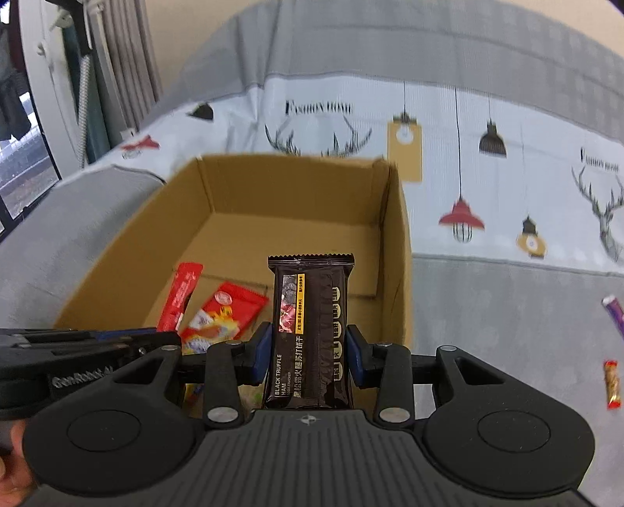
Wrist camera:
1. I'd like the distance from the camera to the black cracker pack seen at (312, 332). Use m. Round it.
0.13 m, roughly.
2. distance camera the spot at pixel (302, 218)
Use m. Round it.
It's 0.42 m away.
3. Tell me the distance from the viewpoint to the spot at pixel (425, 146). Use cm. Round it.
I'd estimate 44 cm.
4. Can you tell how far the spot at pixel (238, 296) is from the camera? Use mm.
Depth: 317 mm.
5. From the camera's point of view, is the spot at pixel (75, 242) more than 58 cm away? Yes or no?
No
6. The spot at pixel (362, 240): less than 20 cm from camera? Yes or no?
No
